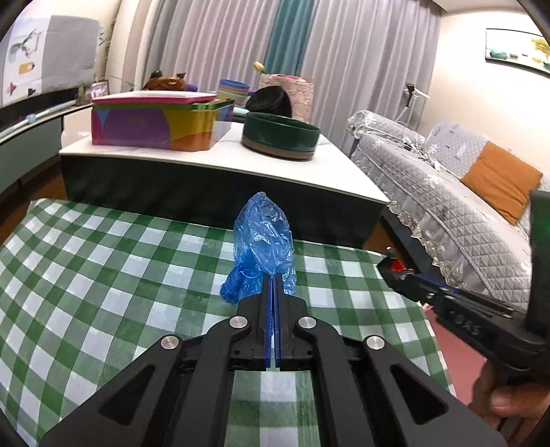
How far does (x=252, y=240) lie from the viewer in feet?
0.455

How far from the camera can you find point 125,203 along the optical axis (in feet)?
0.985

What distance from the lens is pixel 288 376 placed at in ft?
0.556

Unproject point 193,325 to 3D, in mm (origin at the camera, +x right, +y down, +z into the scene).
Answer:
(-82, 103, 193)

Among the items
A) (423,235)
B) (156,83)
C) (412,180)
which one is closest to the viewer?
(156,83)

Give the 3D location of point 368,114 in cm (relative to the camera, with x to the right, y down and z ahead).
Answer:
(72.7, -84.5, 144.2)

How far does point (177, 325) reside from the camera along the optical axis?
0.188m

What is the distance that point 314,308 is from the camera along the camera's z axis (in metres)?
0.245

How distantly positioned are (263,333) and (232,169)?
243 mm

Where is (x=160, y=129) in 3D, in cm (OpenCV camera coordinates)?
(-17.1, -14.2, 27.5)

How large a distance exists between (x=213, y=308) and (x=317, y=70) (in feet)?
6.845

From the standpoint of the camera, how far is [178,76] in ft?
1.201

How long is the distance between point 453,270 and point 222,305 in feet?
2.561

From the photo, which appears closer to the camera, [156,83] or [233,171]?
[233,171]

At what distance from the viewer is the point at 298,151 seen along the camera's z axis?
0.358 metres

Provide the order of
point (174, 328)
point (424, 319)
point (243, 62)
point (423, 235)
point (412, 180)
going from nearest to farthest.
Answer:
point (174, 328)
point (424, 319)
point (423, 235)
point (412, 180)
point (243, 62)

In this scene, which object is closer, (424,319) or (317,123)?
(424,319)

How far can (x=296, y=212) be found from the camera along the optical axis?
1.050 ft

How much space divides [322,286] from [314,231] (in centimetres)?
9.6

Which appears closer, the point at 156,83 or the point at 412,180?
the point at 156,83

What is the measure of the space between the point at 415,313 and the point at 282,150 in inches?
13.18

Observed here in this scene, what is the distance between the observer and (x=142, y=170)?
27.3 centimetres

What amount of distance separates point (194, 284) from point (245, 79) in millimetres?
1938
